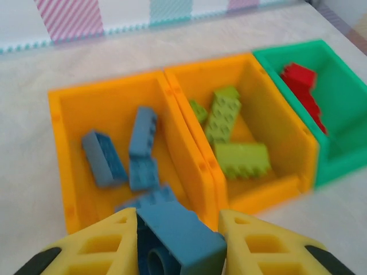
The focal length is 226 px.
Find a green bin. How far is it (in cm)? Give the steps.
Pixel: (344, 157)
Opposite edges: (298, 43), (356, 170)
Apparent span = sqrt((356 - 298)^2 + (170 - 43)^2) = 140 px
Physical span ≈ 17.9 cm
Distance = focal length * physical span / apparent span = 226 * 17.9 / 140 = 28.9 cm
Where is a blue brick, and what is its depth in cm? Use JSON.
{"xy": [181, 240], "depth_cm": 6.7}
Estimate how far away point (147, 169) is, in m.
0.250
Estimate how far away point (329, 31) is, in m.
0.473
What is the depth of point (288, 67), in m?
0.314
